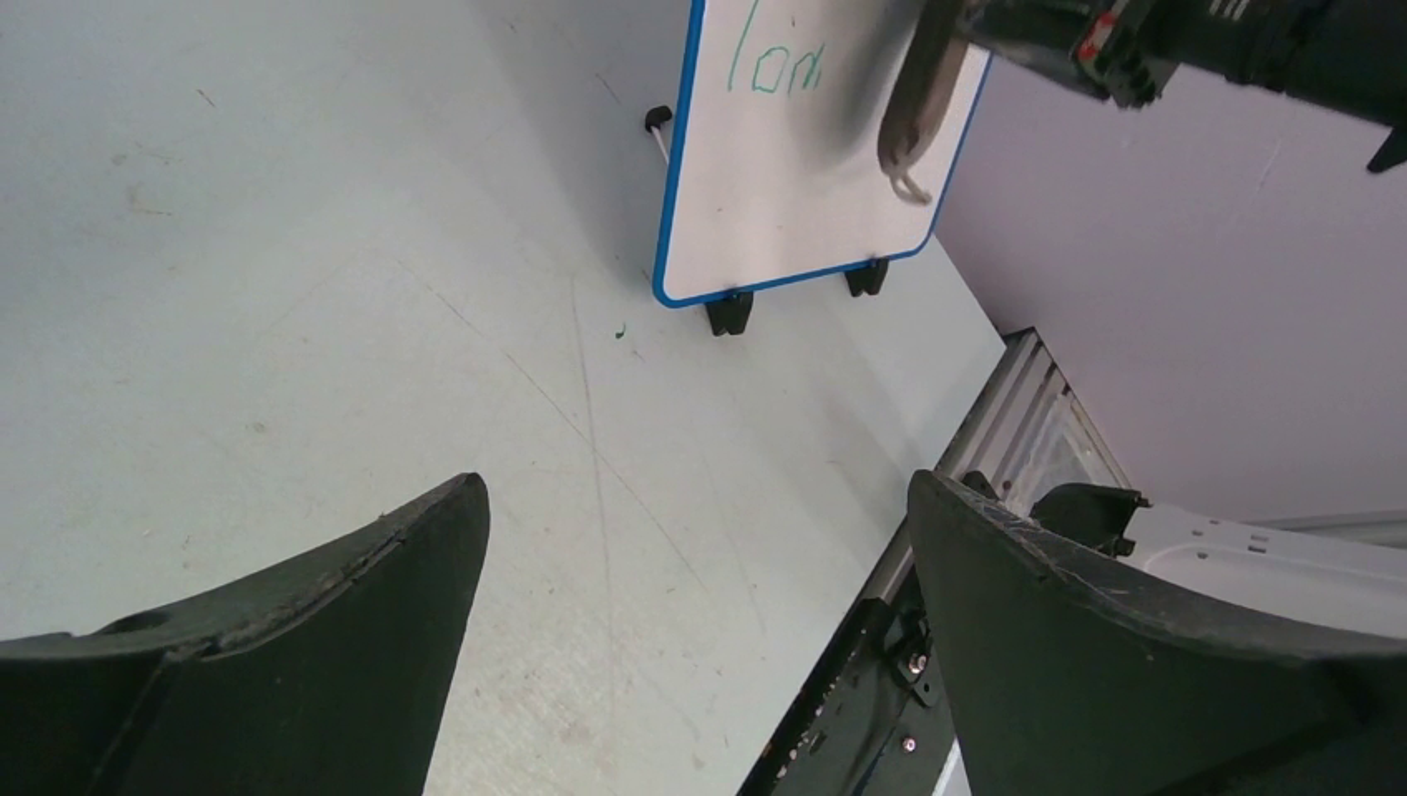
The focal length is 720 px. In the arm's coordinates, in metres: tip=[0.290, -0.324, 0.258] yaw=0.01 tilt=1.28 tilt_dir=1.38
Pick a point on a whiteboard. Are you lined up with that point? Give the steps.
Whiteboard: at (783, 208)
Where the gripper would land if lowered vertically: (410, 575)
Gap right in the picture ~ 0.187 m
Gap up in the picture ~ 0.241 m
Picture right, in the arm's axes = (cos(yaw), sin(yaw)) = (cos(0.01), sin(0.01)) = (1.000, 0.010)
Picture up, in the arm's axes = (-sin(yaw), cos(yaw)) = (-0.010, 1.000)
Move = gap right * picture right + gap up * picture up = 0.187 * (1.000, 0.010) + 0.241 * (-0.010, 1.000) = (0.185, 0.243) m
Goal = tip + move = (0.290, -0.324) + (0.185, 0.243) = (0.475, -0.081) m
Distance to move = sqrt(0.185**2 + 0.243**2) = 0.305 m
Lined up (within 0.02 m)? 0.305 >= 0.02, so no
